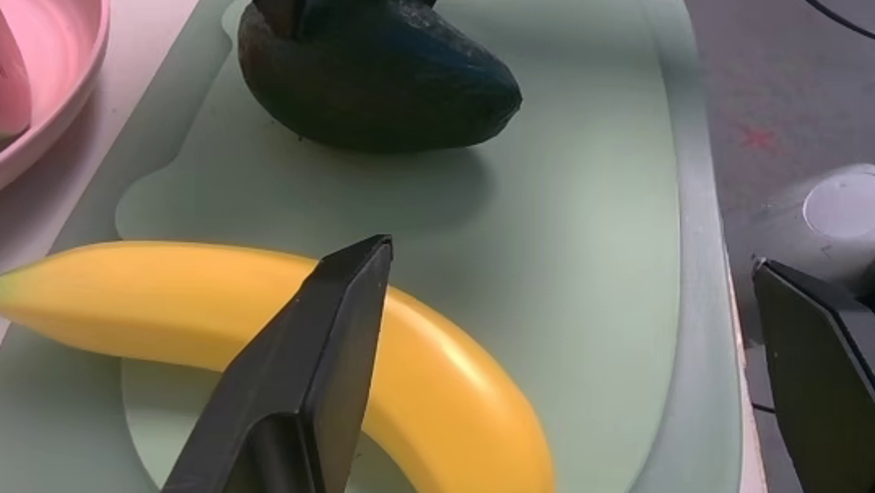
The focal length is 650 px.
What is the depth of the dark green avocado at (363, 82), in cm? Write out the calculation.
True size ≈ 5.9 cm
Endpoints: (320, 142), (423, 3)
Size in the image = √((423 - 320)² + (142 - 3)²) = 173 px
Depth = focal length × true size / size in the image = 650 × 5.9 / 173 = 22.2 cm
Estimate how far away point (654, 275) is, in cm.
22.7
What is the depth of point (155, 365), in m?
0.184
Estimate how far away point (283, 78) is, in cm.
20.6
